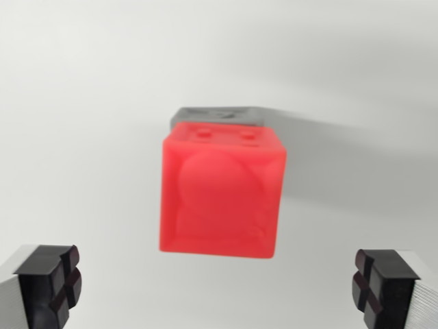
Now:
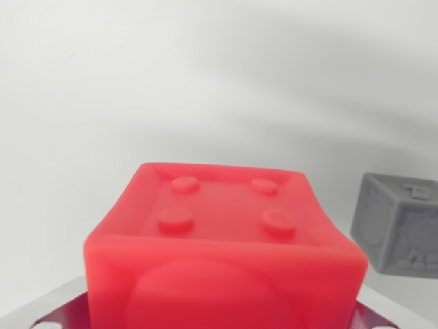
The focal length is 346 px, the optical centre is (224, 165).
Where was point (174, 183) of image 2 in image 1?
moved
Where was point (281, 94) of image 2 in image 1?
[63, 31]
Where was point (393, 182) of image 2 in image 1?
[200, 111]
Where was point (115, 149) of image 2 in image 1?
out of view
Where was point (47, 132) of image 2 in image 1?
out of view
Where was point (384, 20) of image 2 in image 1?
out of view
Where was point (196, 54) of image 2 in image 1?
out of view
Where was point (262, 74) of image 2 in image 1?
[36, 12]
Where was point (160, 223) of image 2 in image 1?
moved
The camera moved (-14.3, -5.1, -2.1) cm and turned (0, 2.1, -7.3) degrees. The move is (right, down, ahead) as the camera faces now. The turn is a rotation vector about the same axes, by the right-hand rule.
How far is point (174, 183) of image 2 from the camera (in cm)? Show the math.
Match in image 1: it moved, so can't triangulate
Estimated depth: about 9.3 cm
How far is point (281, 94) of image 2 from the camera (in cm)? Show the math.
Match in image 1: (63, 31)
Lens distortion: small
Without the rotation = (63, 31) rotated by (0, -2.1, 7.3) degrees = (66, 8)
Disparity in x = 66 - 281 = -215 px
Pixels from centre = 66 - 224 = -158 px
Depth = (focal length * move right - pixels from centre * move ahead) / disparity = (346 * (-14.3) - (-158) * (-2.1)) / (-215) = (-4947.8 - 331.8) / (-215) = -5279.6 / (-215) = 24.6 cm
